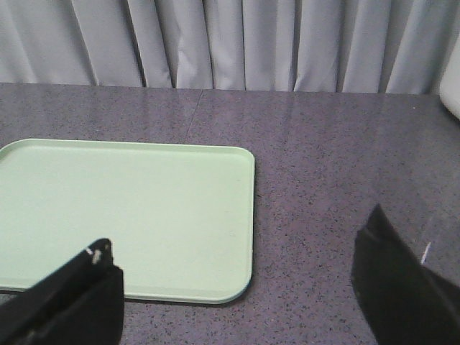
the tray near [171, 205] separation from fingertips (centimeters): 33.2
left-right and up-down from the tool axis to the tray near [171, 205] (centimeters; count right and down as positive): (-7.5, 13.1)
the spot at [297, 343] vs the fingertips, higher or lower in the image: lower
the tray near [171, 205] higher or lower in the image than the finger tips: higher
